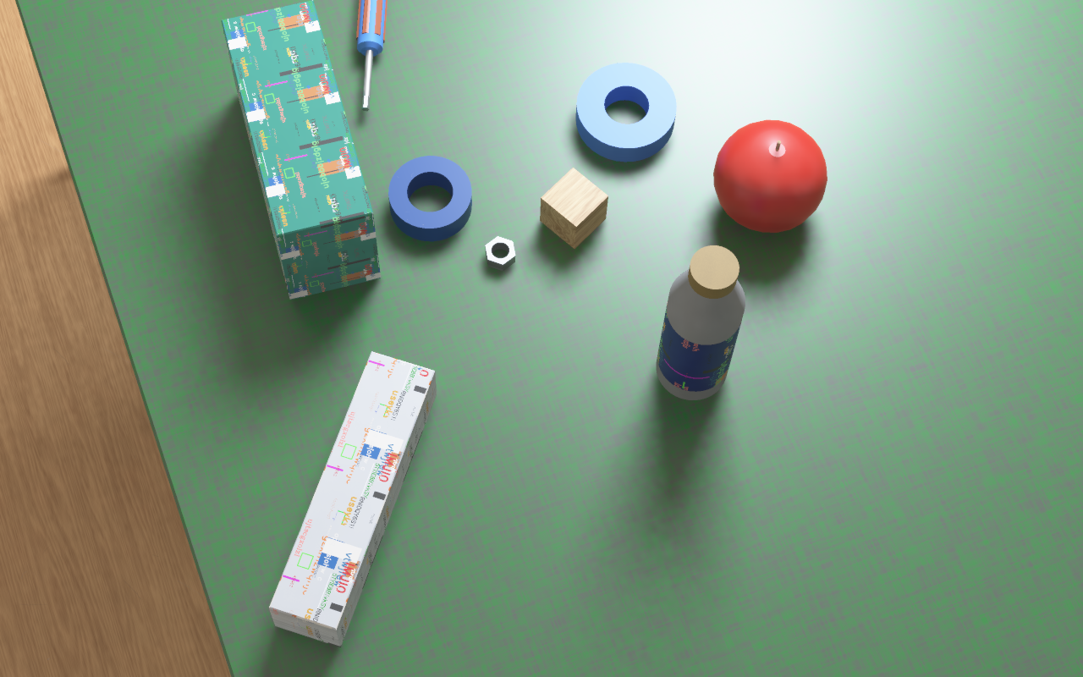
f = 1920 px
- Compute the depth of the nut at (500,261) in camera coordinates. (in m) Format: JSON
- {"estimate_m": 1.32}
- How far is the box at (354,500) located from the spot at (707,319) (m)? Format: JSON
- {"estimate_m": 0.25}
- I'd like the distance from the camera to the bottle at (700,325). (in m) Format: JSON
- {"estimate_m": 1.19}
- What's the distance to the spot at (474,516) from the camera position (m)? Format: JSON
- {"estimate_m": 1.25}
